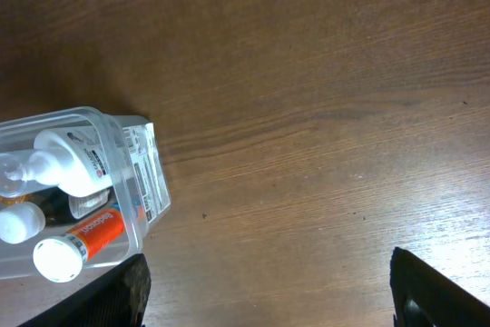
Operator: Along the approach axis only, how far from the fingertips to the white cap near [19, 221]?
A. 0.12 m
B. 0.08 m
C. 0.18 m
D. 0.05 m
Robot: A.
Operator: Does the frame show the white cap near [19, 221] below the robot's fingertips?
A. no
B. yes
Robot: A.
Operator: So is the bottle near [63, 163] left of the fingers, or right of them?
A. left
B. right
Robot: A.
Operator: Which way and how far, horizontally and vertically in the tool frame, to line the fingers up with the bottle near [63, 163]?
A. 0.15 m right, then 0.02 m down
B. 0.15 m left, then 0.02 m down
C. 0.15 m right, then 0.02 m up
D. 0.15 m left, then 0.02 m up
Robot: B.
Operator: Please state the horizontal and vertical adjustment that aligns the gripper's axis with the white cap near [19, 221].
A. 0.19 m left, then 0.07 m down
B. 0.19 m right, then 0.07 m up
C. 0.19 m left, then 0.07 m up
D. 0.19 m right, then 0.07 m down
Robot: A.
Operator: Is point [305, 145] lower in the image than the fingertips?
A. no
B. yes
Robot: A.
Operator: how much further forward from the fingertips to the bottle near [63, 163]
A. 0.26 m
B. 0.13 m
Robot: B.
